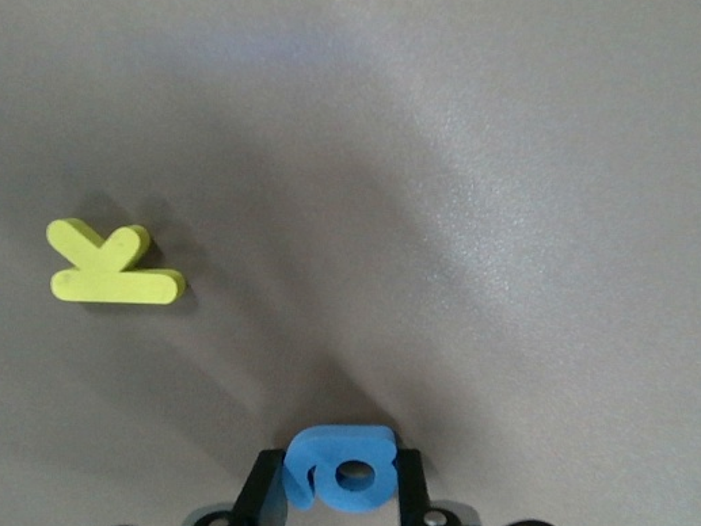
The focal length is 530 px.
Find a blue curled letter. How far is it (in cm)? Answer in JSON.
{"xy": [315, 456], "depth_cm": 14.8}
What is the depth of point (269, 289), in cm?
14.6
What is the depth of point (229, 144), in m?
0.137
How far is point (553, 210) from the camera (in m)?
0.145
